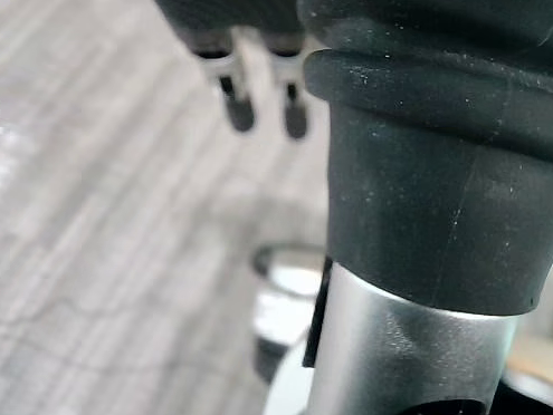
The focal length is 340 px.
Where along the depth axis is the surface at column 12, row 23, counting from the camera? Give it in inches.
24.9 inches

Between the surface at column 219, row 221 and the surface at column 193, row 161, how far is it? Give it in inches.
4.5 inches

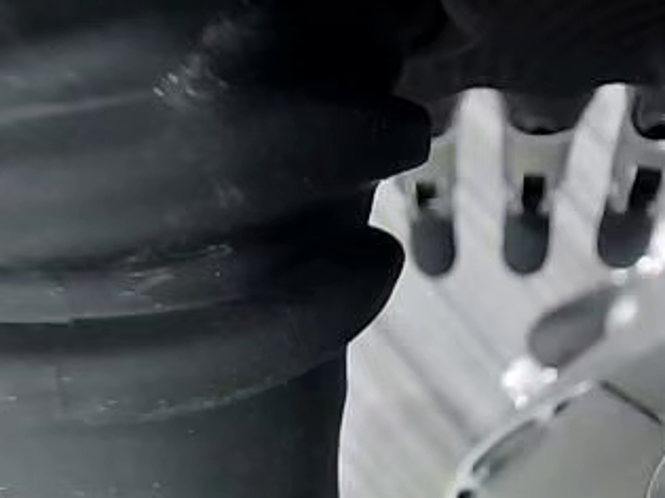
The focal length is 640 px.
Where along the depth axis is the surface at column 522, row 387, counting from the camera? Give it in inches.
22.2 inches

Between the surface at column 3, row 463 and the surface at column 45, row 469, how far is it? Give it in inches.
0.2 inches

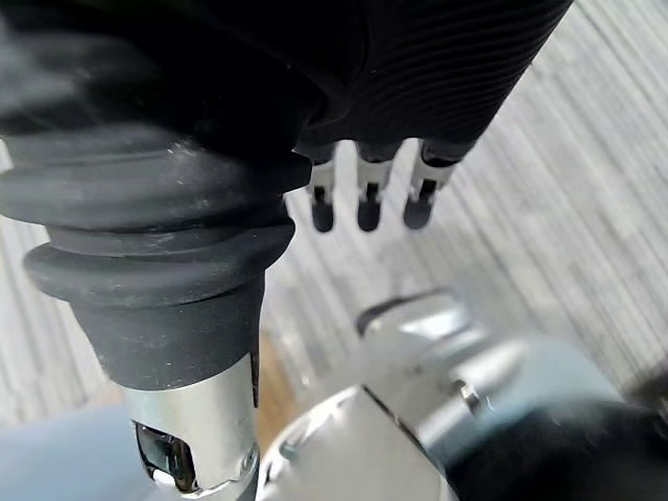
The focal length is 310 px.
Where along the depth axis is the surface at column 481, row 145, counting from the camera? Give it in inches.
21.0 inches

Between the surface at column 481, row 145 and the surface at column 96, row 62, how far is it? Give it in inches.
23.5 inches

